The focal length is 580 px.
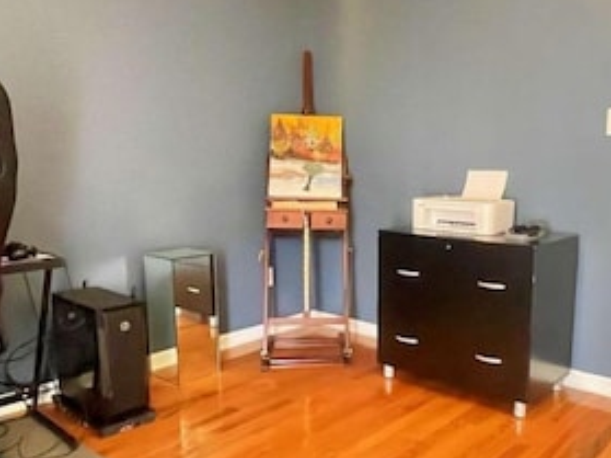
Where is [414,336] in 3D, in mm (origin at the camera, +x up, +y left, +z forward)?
(-482, -499, 2564)

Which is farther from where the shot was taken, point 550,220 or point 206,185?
point 206,185

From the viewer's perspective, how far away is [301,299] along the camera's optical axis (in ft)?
11.7

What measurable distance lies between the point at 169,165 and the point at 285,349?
1110 mm

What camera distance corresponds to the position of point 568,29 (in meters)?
2.45

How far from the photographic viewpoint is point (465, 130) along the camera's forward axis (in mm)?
2865

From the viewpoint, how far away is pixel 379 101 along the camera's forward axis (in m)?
3.21

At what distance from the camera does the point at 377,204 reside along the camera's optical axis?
329 cm

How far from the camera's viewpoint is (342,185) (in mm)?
3204

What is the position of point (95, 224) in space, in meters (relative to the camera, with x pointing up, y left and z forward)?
(0.02, 0.93, 2.74)

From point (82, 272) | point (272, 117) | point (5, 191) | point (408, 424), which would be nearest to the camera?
point (5, 191)

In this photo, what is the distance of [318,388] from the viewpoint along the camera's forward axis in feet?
8.67

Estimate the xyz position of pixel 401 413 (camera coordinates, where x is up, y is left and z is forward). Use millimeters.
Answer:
(-761, -406, 2361)

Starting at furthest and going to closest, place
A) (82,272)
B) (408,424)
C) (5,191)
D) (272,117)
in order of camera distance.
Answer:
(272,117)
(82,272)
(408,424)
(5,191)

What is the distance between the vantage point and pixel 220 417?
2.39 meters

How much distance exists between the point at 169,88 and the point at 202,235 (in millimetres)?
751

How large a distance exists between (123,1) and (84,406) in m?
1.75

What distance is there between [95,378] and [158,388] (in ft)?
1.44

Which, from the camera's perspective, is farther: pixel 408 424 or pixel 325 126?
pixel 325 126

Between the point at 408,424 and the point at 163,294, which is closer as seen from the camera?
the point at 408,424

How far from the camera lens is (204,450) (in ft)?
6.97

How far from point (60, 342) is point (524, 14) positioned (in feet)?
8.13

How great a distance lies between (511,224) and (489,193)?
187 mm
